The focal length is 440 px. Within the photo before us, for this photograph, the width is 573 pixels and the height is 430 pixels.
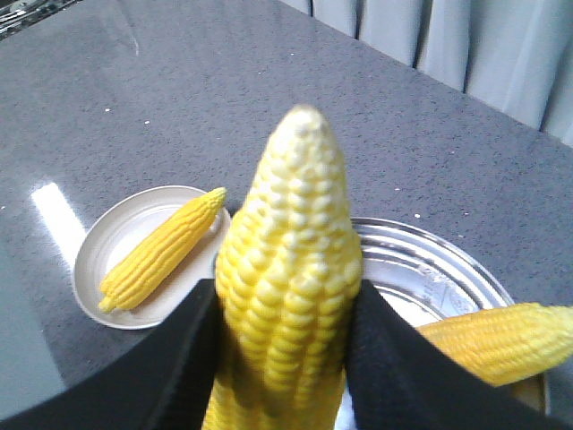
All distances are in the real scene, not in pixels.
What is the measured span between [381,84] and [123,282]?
470 millimetres

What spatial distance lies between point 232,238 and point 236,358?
28 millimetres

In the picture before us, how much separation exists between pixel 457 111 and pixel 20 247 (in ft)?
2.059

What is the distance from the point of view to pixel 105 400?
0.212 ft

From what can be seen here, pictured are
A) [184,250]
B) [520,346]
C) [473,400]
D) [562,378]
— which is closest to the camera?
[473,400]

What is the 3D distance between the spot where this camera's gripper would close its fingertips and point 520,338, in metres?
0.232

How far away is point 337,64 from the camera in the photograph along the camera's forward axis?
74.3 centimetres

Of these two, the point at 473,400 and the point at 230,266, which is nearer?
the point at 473,400

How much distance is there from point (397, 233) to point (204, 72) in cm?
54.9

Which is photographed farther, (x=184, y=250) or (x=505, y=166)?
(x=505, y=166)

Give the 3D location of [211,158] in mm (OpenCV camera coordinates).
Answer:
(-107, -62, 650)

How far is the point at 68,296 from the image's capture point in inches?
21.39

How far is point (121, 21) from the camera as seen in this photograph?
955 millimetres

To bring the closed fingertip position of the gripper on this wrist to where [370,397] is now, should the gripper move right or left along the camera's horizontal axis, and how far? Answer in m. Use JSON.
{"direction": "right", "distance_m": 0.018}

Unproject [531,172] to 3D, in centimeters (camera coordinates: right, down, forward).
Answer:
(29.8, -3.4, 54.1)

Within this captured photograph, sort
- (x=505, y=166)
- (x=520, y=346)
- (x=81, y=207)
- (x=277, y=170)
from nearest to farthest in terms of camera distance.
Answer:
(x=277, y=170), (x=520, y=346), (x=505, y=166), (x=81, y=207)

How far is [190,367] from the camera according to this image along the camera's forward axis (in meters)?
0.082

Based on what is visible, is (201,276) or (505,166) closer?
(201,276)

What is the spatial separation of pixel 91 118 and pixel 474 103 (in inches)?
23.84

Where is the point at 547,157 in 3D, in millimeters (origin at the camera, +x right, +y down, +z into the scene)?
(323, -53, 551)

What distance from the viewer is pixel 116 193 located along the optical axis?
0.636 metres

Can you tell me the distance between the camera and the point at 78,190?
0.653m

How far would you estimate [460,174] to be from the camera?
1.828ft

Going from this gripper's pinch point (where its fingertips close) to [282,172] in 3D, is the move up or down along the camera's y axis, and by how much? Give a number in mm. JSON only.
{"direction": "up", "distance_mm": 36}

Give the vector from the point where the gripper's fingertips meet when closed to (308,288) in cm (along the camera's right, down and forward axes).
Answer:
(0.5, -1.1, -2.4)

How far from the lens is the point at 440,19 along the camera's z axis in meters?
0.592

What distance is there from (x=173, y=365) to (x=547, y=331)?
288mm
